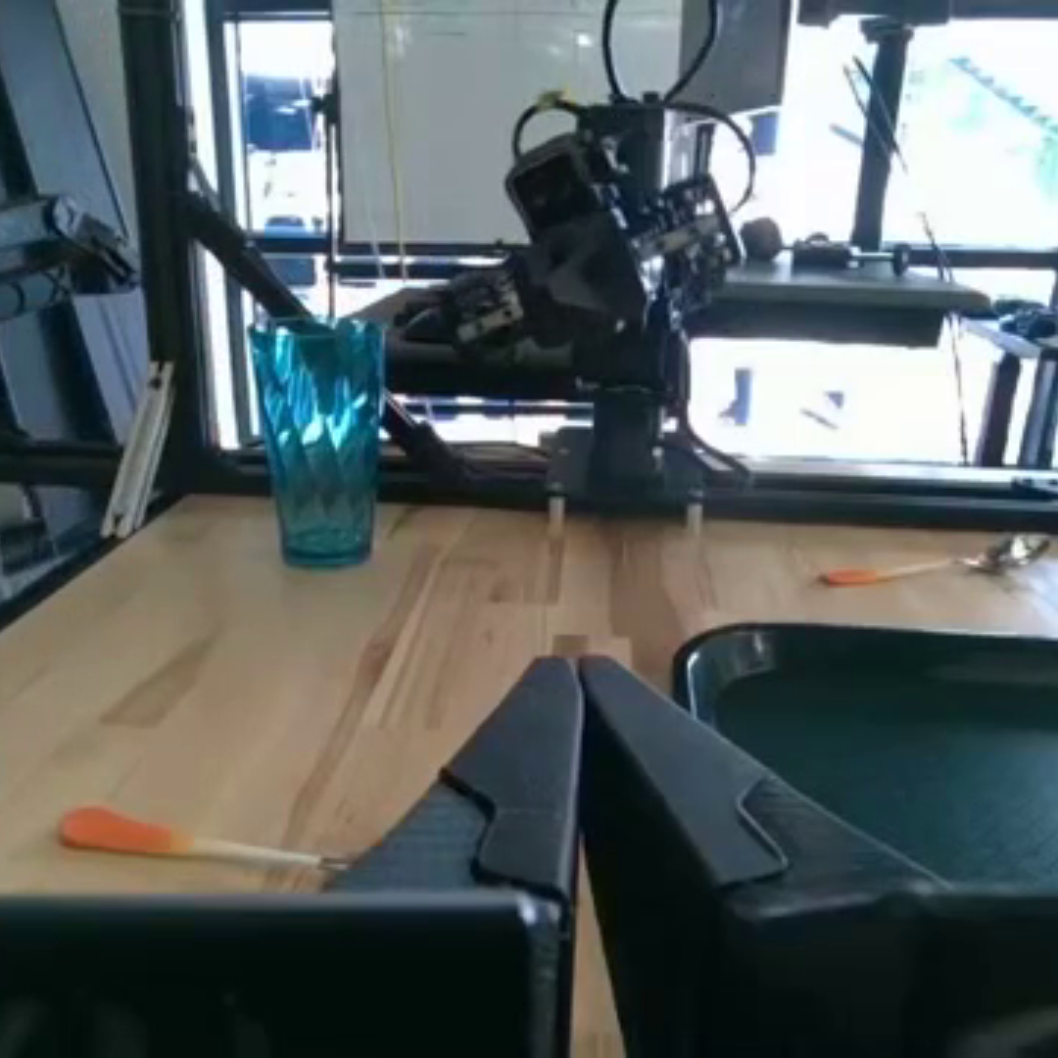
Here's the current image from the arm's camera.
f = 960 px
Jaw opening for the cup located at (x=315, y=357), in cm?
7.2
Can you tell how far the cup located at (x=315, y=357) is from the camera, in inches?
23.5
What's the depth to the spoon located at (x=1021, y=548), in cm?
69.7
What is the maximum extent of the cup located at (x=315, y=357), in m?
0.162
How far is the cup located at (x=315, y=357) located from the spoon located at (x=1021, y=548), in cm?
52.2
